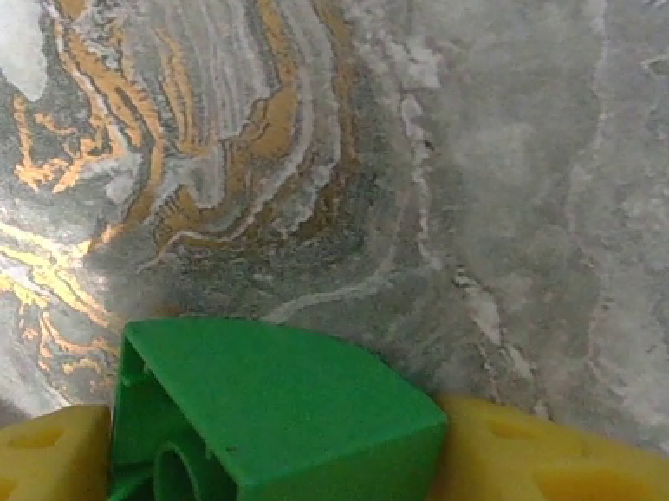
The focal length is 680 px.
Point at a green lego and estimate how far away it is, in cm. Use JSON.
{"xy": [272, 455], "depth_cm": 7.0}
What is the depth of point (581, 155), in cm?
8.1
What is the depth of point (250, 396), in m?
0.08
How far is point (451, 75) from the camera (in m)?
0.08
